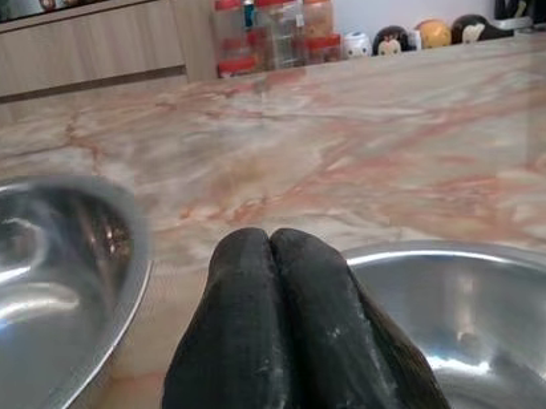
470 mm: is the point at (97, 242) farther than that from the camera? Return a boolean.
False
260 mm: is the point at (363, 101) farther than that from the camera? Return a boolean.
True
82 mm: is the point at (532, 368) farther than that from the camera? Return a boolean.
True
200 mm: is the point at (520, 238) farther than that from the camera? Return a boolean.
True
